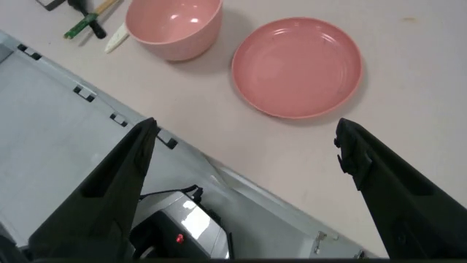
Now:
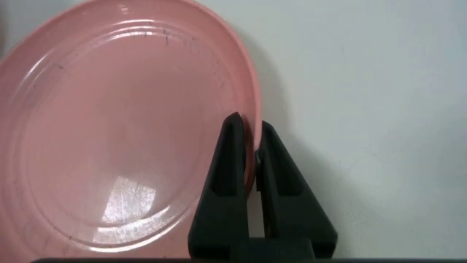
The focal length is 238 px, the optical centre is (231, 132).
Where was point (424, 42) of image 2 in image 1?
[411, 69]
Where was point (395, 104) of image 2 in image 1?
[395, 88]
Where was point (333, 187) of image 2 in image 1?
[366, 110]
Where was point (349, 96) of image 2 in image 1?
[377, 82]
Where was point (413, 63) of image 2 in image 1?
[405, 75]
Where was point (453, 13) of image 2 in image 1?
[425, 61]
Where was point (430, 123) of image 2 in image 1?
[407, 96]
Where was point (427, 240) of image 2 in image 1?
[397, 131]
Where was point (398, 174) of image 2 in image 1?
[391, 110]
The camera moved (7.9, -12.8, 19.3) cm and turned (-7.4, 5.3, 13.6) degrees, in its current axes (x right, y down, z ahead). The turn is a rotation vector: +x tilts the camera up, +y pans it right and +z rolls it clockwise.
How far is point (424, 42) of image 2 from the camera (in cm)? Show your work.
In image 1: (411, 69)
Lens distortion: small
With the camera's turn undone = (411, 69) rotated by (7.4, -5.3, -13.6) degrees = (364, 1)
Shift in x = 364 − 424 = -60 px
Pixels from centre = 364 − 231 = 133 px
Depth = (focal length × move right − pixels from centre × move ahead) ÷ shift = (238 × 7.9 − 133 × 19.3) ÷ (-60) = (1880.2 − 2566.9) ÷ (-60) = -686.7 ÷ (-60) = 11.4 cm
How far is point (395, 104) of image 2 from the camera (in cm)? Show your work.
In image 1: (395, 88)
Lens distortion: small
With the camera's turn undone = (395, 88) rotated by (7.4, -5.3, -13.6) degrees = (353, 24)
Shift in y = 24 − 104 = -80 px
Pixels from centre = 24 − 132 = -108 px
Depth = (focal length × move down − pixels from centre × move ahead) ÷ shift = (238 × (-12.8) − (-108) × 19.3) ÷ (-80) = (-3046.4 − (-2084.4)) ÷ (-80) = -962 ÷ (-80) = 12.0 cm
